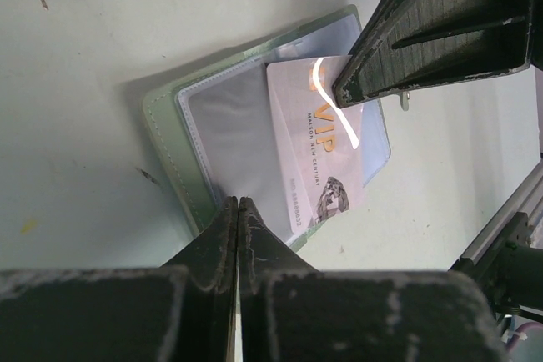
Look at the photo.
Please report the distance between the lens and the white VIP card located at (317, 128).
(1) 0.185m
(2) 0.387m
(1)
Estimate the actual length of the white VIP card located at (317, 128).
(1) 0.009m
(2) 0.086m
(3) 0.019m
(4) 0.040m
(2)
